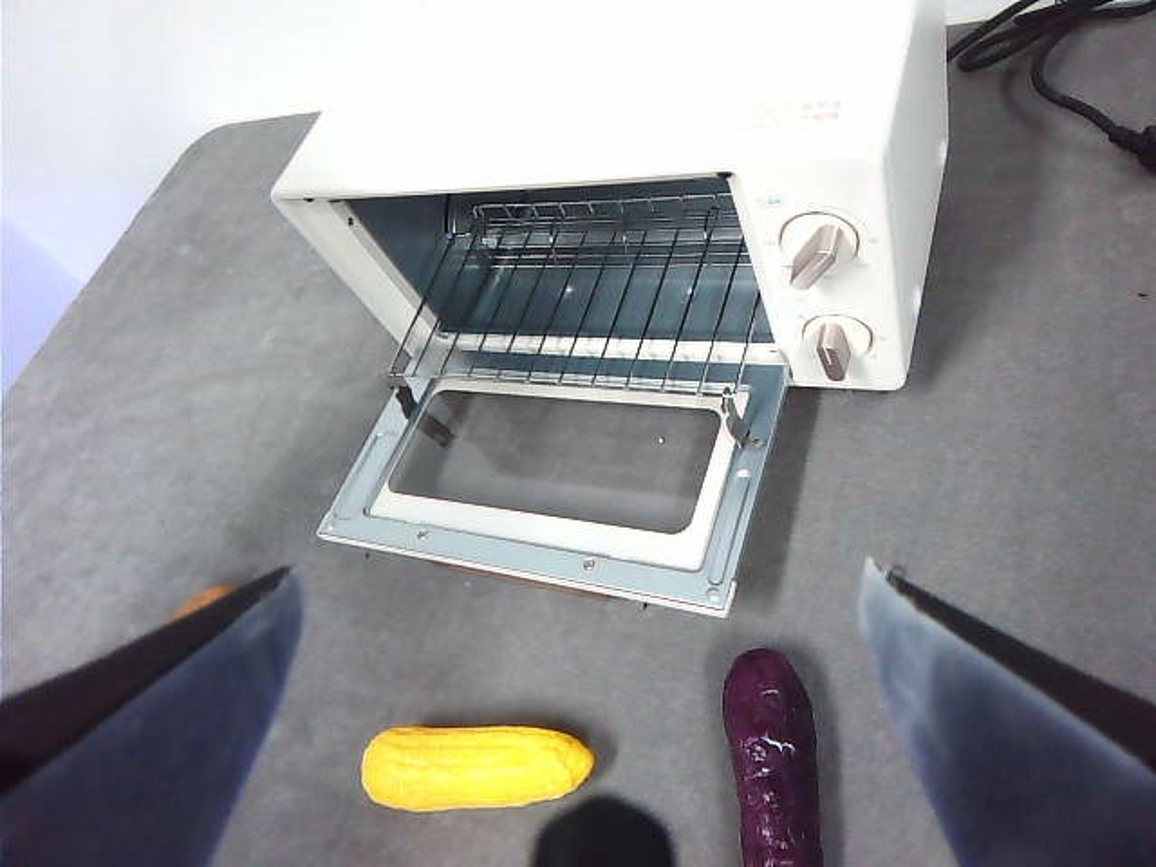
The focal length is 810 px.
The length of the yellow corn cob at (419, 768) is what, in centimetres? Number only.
12.9
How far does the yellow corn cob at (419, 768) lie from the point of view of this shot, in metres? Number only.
0.439
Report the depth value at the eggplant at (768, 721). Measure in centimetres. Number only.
39.1
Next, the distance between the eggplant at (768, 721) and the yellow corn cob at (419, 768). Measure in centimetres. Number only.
18.8
